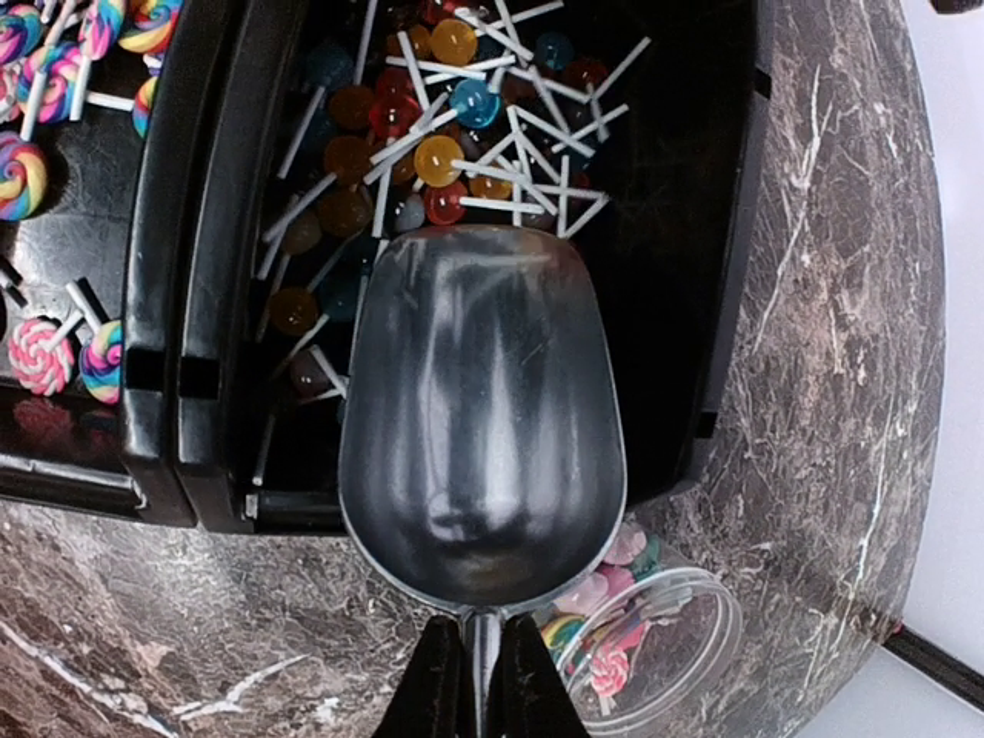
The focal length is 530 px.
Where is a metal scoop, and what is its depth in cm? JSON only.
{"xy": [480, 415], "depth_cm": 11.1}
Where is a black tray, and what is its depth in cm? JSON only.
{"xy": [738, 231], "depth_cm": 11.2}
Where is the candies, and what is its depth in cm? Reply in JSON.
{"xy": [415, 139], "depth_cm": 13.8}
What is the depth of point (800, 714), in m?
0.405
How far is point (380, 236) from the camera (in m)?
0.146
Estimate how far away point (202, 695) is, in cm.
17.0
